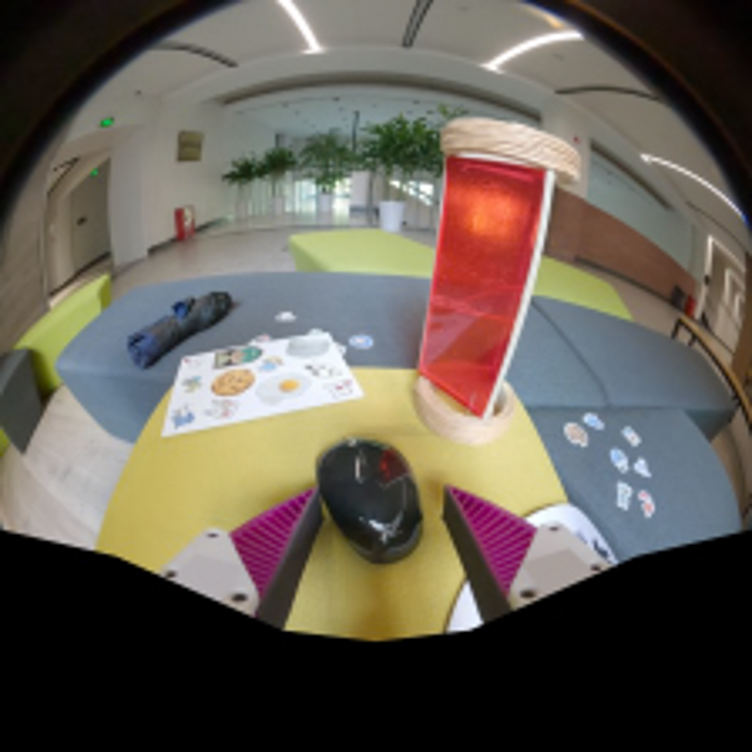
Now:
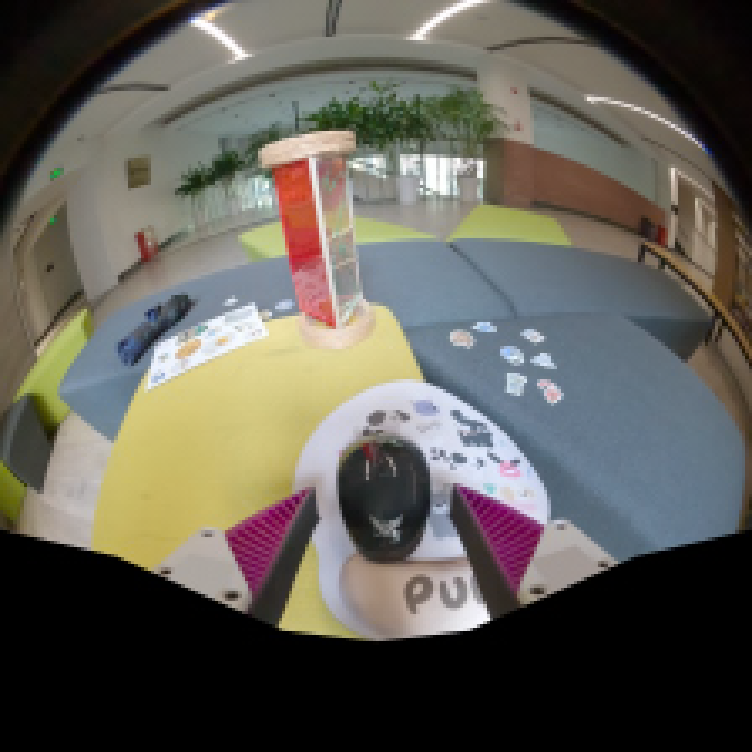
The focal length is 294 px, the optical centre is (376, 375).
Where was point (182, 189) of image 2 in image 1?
[230, 176]
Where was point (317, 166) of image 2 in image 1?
[552, 185]
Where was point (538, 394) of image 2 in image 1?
[638, 507]
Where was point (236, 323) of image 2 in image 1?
[308, 361]
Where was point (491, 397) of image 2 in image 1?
[604, 511]
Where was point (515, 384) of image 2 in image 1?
[623, 496]
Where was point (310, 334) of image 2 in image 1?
[440, 415]
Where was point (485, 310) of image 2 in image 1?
[585, 396]
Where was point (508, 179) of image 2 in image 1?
[556, 231]
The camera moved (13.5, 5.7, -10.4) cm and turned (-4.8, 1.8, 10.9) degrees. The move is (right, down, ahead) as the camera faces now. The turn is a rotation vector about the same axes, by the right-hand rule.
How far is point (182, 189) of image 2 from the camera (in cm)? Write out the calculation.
Match in image 1: (230, 176)
Lens distortion: too large to triangulate
Depth by eye: about 413.7 cm
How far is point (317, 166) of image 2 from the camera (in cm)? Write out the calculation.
Match in image 1: (552, 185)
Lens distortion: too large to triangulate
Depth by eye: about 22.2 cm
